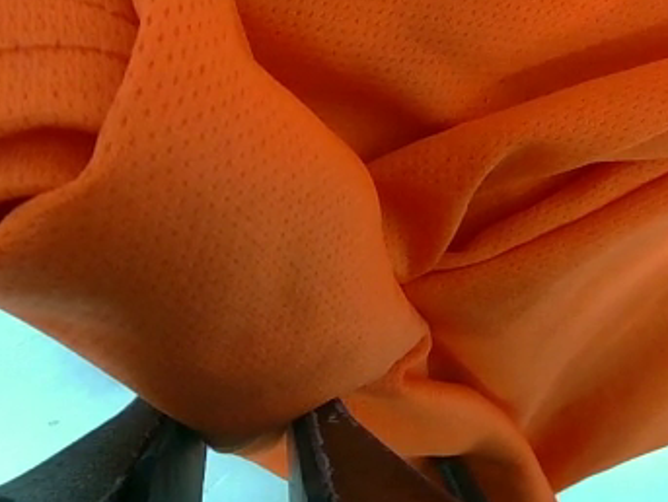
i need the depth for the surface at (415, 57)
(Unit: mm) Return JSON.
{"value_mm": 119}
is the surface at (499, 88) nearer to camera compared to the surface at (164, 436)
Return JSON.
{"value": false}
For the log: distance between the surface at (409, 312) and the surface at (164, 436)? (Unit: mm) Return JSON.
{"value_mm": 56}
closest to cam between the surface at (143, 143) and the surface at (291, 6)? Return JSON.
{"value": "surface at (143, 143)"}
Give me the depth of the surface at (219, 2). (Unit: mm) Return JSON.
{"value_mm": 93}
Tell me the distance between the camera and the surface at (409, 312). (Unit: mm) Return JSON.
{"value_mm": 144}
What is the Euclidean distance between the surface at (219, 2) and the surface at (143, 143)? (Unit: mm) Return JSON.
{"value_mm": 20}
